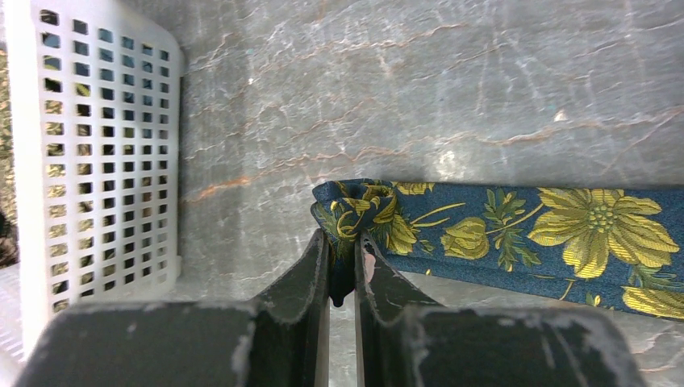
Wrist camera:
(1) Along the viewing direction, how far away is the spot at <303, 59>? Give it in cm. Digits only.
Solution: 20.2
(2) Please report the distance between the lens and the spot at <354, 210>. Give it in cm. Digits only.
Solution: 12.5
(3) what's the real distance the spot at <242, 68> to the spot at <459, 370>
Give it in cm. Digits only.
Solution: 23.1
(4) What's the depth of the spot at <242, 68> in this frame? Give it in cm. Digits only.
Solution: 22.5
